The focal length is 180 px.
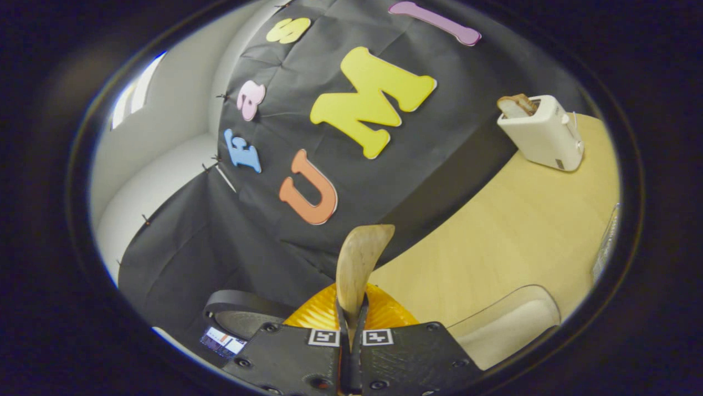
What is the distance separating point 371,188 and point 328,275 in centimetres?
72.2

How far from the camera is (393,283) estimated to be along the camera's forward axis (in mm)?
557

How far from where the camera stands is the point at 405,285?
1.599 feet

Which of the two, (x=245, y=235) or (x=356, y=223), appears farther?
(x=245, y=235)

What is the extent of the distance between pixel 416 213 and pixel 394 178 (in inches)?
6.65

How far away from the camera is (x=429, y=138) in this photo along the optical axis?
491 millimetres

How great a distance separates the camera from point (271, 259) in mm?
947

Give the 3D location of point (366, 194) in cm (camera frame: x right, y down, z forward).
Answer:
(5.6, -1.7, 67.8)

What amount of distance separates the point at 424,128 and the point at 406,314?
1.779ft

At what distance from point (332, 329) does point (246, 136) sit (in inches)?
40.19

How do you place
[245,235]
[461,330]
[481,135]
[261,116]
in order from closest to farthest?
1. [461,330]
2. [481,135]
3. [261,116]
4. [245,235]

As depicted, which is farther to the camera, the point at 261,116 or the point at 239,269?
the point at 239,269

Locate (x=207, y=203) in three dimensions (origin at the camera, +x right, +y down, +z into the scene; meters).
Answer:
(-0.978, 0.008, 0.951)

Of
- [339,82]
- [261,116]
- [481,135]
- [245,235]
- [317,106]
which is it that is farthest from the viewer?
[245,235]

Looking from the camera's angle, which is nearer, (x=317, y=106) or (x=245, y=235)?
(x=317, y=106)

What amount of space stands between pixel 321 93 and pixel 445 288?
768mm

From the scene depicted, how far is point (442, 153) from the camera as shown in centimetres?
49.6

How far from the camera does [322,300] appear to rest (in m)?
0.10

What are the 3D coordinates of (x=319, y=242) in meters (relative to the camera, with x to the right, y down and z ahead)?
(-0.169, 0.263, 0.921)

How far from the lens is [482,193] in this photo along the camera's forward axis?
1.606 feet

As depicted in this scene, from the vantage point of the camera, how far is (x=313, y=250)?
986 mm

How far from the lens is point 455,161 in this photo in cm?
49.3

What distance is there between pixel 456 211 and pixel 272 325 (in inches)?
26.07
